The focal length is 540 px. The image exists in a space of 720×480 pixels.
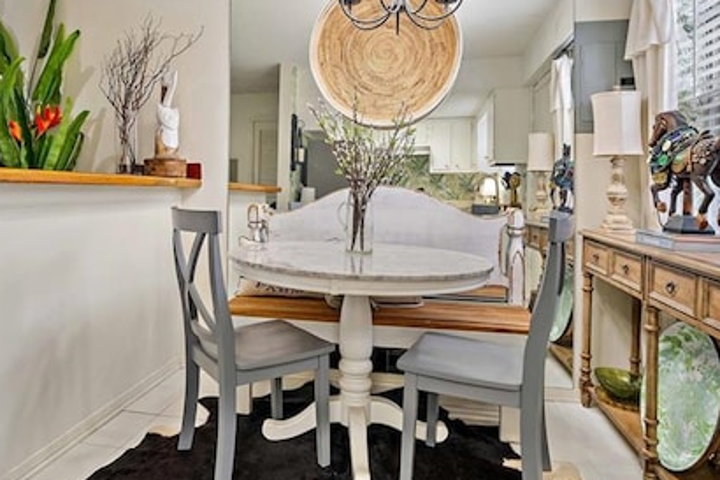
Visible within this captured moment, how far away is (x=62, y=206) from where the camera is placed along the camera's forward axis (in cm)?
201

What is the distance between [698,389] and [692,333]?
201 millimetres

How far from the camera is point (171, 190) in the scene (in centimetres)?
301

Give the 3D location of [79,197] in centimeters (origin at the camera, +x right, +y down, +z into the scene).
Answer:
(-116, -17, 213)

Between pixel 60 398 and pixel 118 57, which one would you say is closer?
pixel 60 398

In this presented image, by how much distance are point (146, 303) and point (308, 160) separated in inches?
46.7

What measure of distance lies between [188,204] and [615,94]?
7.68 ft

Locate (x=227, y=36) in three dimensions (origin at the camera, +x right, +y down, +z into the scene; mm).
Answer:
(-806, -1236, 3135)

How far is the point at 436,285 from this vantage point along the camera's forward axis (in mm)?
1727

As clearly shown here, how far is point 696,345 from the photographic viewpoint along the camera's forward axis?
6.80 feet

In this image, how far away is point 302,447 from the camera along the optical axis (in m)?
2.19

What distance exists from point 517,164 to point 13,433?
2566 millimetres

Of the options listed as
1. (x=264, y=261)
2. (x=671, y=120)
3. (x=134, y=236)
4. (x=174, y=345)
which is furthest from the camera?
(x=174, y=345)

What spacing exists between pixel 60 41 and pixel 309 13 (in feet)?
5.23

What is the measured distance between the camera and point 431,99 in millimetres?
2965

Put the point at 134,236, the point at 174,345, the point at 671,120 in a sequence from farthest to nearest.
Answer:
the point at 174,345 → the point at 134,236 → the point at 671,120

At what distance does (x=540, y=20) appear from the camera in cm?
292

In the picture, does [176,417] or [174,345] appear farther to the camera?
[174,345]

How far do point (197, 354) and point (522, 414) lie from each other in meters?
1.11

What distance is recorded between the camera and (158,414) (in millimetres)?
2461

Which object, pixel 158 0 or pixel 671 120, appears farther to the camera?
pixel 158 0

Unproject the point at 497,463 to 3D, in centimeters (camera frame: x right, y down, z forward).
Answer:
(51, 84, 218)

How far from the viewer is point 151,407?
2.54 metres
